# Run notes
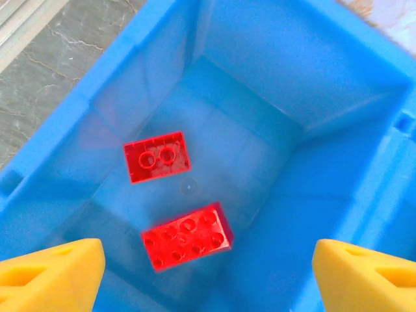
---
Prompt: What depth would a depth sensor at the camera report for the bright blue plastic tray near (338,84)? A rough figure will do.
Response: around 17 centimetres

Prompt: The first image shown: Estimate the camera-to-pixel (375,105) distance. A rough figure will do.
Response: around 16 centimetres

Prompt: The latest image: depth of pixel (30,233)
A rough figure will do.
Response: around 15 centimetres

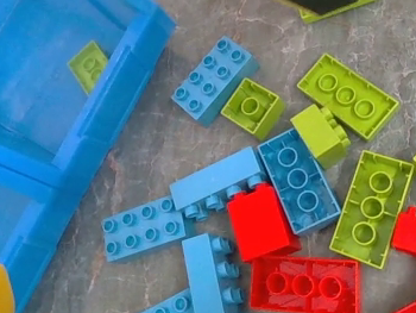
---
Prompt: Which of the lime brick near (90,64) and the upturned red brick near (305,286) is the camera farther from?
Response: the lime brick

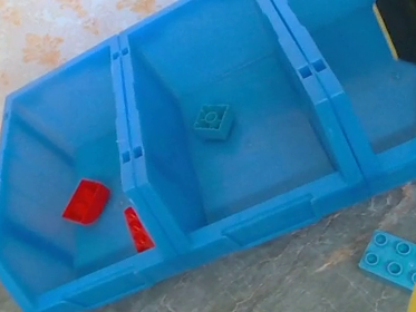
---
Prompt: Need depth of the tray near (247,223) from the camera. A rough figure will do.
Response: around 34 centimetres

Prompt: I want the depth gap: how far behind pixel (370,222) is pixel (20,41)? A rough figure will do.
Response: around 17 centimetres

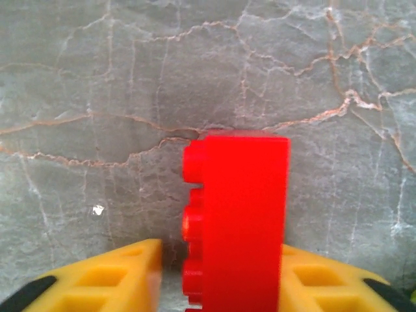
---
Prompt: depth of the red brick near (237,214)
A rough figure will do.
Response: around 6 centimetres

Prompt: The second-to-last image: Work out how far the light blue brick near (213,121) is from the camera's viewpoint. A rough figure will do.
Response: around 45 centimetres

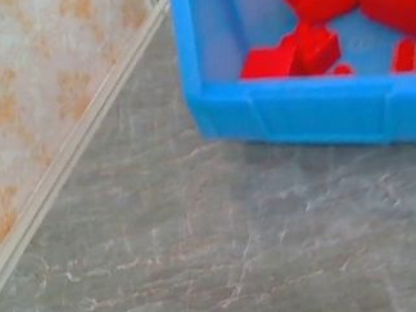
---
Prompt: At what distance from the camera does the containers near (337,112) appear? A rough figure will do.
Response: around 26 centimetres

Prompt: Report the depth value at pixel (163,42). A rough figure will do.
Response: around 45 centimetres

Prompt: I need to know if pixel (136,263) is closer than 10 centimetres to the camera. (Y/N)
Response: N

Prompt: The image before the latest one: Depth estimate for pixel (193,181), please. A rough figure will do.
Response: around 6 centimetres

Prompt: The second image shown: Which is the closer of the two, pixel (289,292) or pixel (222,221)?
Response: pixel (289,292)

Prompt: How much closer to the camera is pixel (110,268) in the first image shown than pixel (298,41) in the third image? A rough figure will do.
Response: 13 centimetres

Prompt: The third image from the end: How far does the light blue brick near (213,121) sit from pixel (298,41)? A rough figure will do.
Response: around 14 centimetres

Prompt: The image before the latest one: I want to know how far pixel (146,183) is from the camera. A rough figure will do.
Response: around 9 centimetres

